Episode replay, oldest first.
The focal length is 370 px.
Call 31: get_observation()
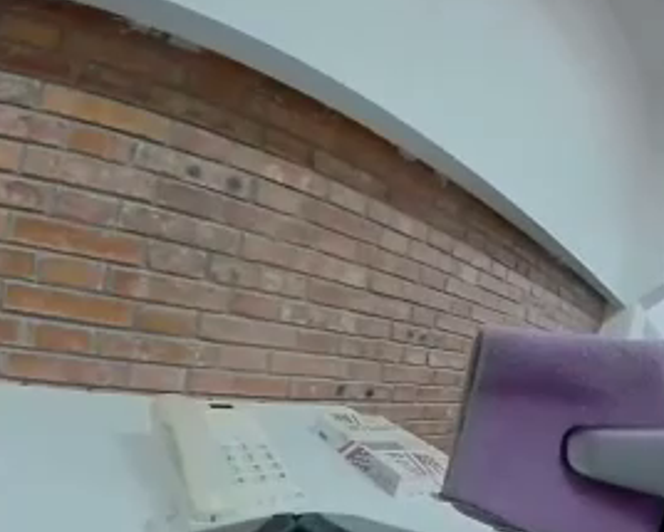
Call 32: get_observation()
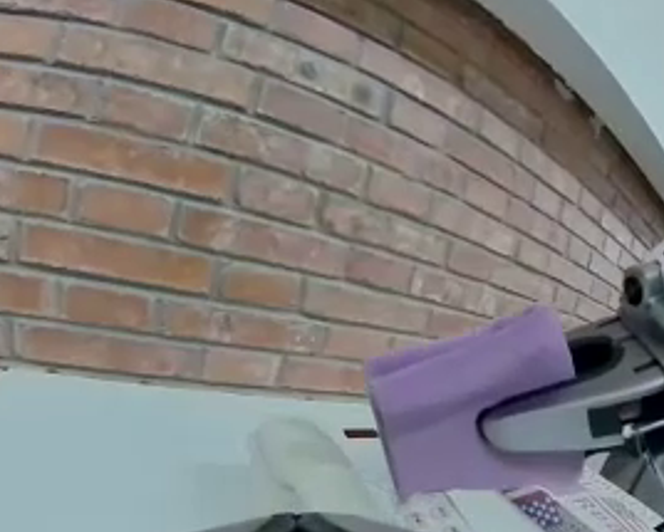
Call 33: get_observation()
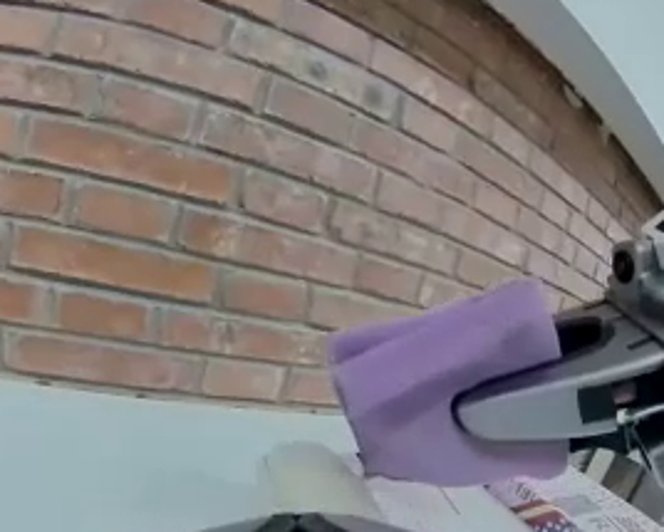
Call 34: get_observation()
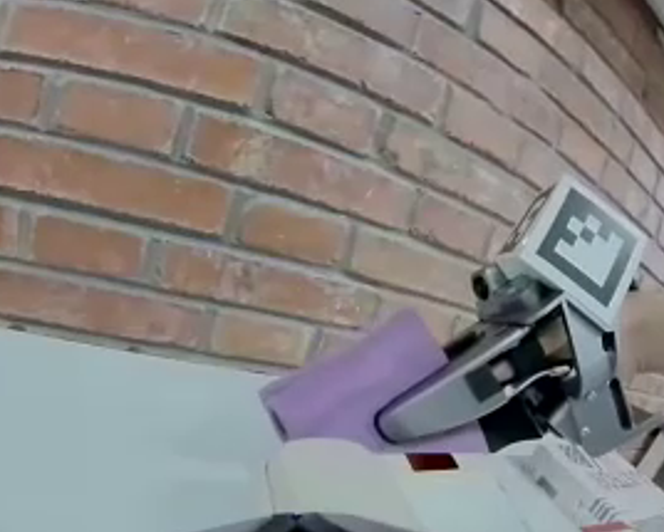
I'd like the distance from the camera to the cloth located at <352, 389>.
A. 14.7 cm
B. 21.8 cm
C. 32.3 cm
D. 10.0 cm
B
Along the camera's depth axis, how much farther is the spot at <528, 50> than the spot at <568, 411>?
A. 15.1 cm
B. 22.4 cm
B
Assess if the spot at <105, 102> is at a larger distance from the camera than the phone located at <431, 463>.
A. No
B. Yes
B
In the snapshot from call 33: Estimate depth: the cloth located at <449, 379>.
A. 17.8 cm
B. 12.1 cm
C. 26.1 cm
A
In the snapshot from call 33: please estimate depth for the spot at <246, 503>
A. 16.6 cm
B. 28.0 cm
B
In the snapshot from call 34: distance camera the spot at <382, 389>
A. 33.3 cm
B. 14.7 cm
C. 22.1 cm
C
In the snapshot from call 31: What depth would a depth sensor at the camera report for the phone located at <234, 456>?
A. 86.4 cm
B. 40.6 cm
B
